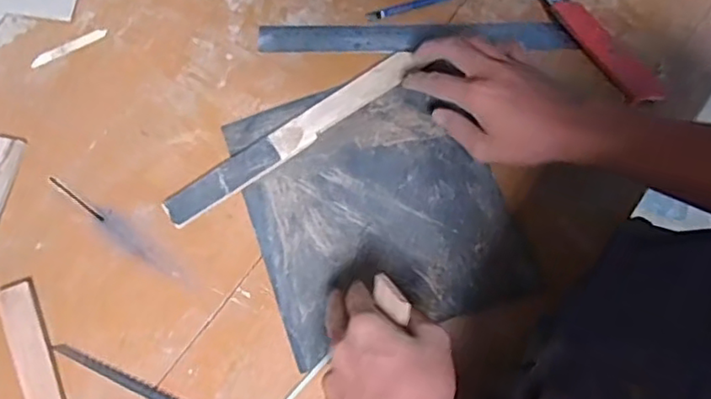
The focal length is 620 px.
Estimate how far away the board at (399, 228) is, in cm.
57.3
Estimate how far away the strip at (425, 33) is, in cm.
61.4
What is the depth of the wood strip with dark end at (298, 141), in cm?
58.3
